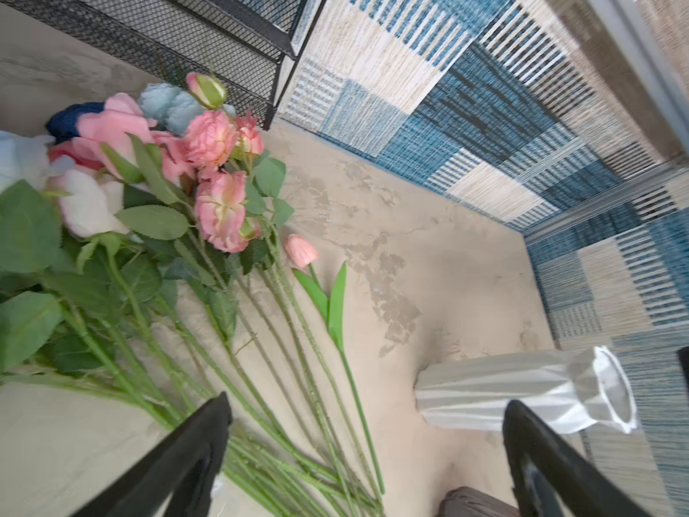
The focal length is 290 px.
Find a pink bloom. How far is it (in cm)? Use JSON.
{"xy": [219, 197], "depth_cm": 26.9}
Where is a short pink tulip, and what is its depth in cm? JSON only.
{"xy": [303, 255], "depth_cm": 38.0}
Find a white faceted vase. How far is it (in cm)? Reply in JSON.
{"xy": [574, 386], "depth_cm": 28.2}
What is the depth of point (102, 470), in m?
0.236
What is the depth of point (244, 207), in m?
0.289
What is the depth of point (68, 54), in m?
0.343
